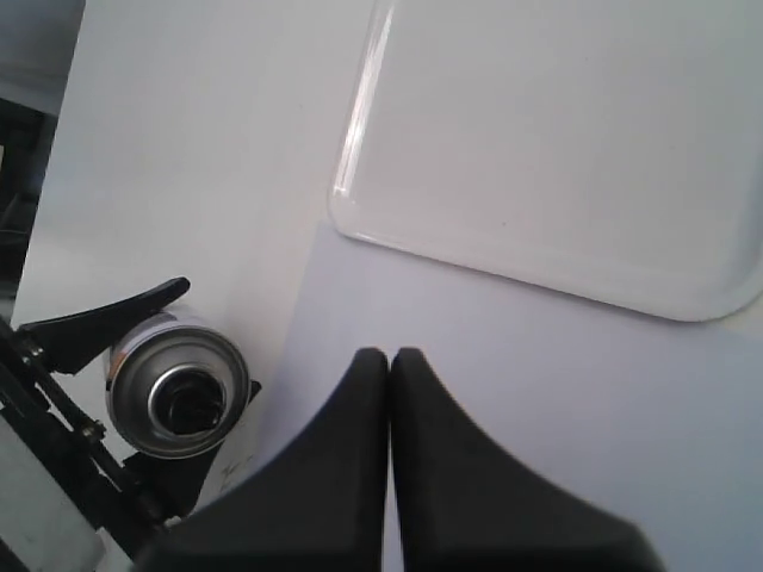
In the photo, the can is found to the left of the gripper.
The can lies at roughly 27.8 centimetres from the camera.
